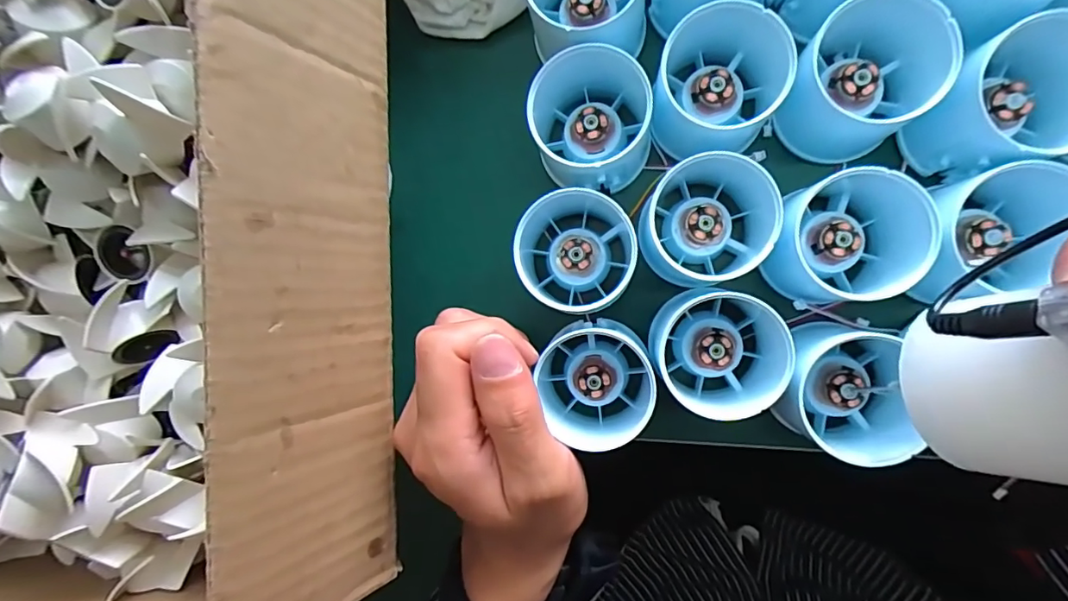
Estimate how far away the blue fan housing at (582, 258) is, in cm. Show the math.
Endpoints: (577, 187), (577, 315)
Actual size ≈ 5.9 cm
Size in the image = 315 − 187 = 128 px
Focal length ≈ 510 px
Depth = focal length × actual size / size in the image = 510 × 5.9 / 128 = 23.5 cm
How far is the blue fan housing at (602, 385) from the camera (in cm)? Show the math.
Endpoints: (598, 318), (598, 452)
Actual size ≈ 6.2 cm
Size in the image = 452 − 318 = 134 px
Depth = focal length × actual size / size in the image = 510 × 6.2 / 134 = 23.6 cm
